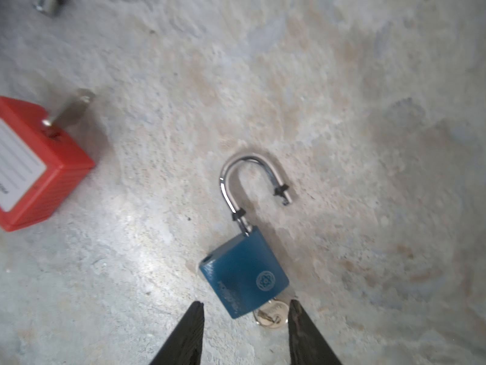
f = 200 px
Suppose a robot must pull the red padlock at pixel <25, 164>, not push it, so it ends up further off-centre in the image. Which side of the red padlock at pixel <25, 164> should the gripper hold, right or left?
left
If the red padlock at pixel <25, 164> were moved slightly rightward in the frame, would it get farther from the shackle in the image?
no
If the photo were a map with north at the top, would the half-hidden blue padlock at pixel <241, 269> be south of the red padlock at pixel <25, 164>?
yes
